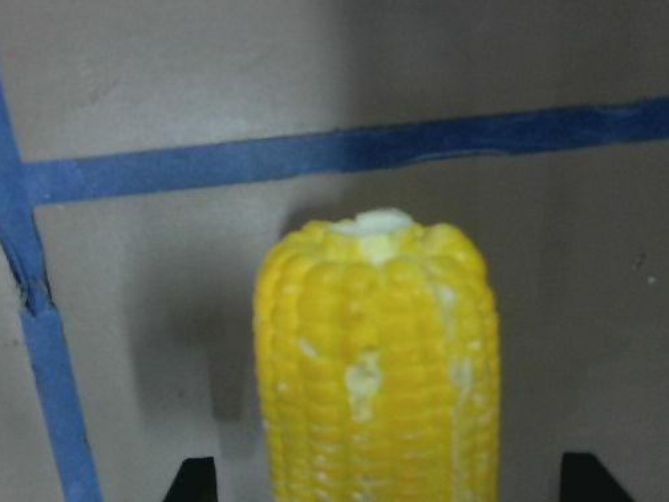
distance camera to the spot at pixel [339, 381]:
0.112 m
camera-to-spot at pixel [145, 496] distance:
0.170 m
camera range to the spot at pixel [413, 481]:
0.116 m
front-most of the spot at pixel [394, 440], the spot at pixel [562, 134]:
the spot at pixel [394, 440]
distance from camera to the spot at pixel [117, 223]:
0.150 m
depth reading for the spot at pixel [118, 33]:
0.138 m
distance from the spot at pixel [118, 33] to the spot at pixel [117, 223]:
0.044 m
